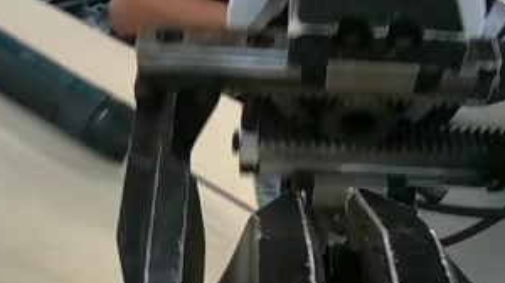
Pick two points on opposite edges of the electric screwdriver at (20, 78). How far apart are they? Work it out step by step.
True size ~ 3.7 cm
Edge pixels: (8, 99), (37, 51)
Apparent size = sqrt((37 - 8)**2 + (99 - 51)**2) = 56 px
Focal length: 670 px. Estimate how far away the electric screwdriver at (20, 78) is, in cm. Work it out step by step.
Depth = focal length * true size / apparent size = 670 * 3.7 / 56 = 44.3 cm
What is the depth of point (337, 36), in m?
0.121
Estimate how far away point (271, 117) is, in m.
0.146
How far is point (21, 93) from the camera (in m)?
0.430
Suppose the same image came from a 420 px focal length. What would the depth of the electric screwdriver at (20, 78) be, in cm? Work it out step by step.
Depth = focal length * true size / apparent size = 420 * 3.7 / 56 = 27.8 cm
